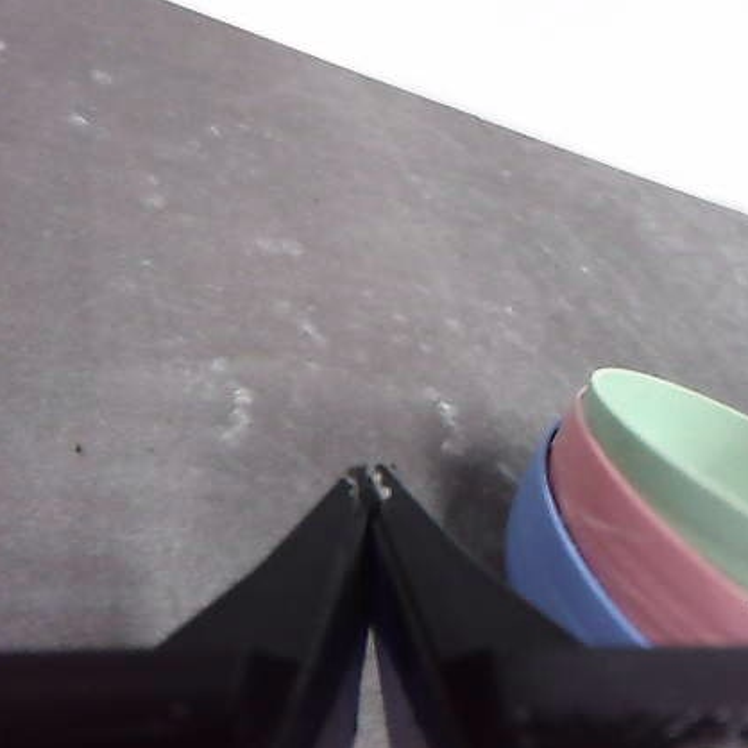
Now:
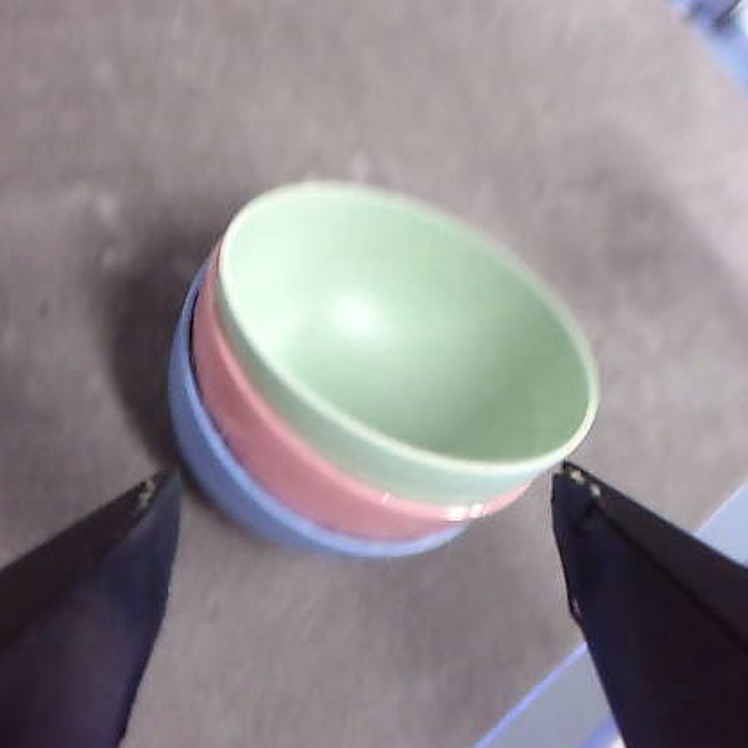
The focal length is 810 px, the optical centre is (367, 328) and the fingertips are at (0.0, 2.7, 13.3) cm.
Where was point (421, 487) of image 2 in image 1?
out of view
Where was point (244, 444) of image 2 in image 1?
[604, 540]
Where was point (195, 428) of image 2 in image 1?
[552, 545]
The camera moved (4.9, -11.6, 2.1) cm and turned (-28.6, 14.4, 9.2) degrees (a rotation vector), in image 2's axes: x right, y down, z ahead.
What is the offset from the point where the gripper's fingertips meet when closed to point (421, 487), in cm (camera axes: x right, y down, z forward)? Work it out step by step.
Match in image 1: out of view, so can't triangulate
Depth ≈ 25.3 cm
Right of the camera = (x - centre x) × depth / focal length = (421 - 367) × 25.3 / 810 = 1.7 cm
Down from the camera = (y - centre y) × depth / focal length = (487 - 328) × 25.3 / 810 = 5.0 cm
From the fingertips = (right, down, depth) - fingertips = (1.7, 5.0, 25.3) - (0.0, 2.7, 13.3) = (1.7, 2.3, 12.0) cm
If I closed now, would that point be between the fingertips? no
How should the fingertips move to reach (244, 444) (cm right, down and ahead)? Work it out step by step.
Match in image 1: (604, 540)
Lens distortion: small
Without the rotation = (604, 540) rotated by (28.6, -14.4, -9.2) degrees = (388, 103)
Parallax in y = 103 - 444 = -341 px
Pixels from centre = 103 - 328 = -225 px
Depth = (focal length × move down - pixels from centre × move ahead) / parallax = (810 × (-11.6) - (-225) × 2.1) / (-341) = (-9396 - (-472.5)) / (-341) = -8923.5 / (-341) = 26.2 cm
Right of the camera = (x - centre x) × depth / focal length = (244 - 367) × 26.2 / 810 = -4.0 cm
Down from the camera = (y - centre y) × depth / focal length = (444 - 328) × 26.2 / 810 = 3.8 cm
From the fingertips = (right, down, depth) - fingertips = (-4.0, 3.8, 26.2) - (0.0, 2.7, 13.3) = (-4.0, 1.1, 12.9) cm
If I closed now, would that point be between the fingertips? no
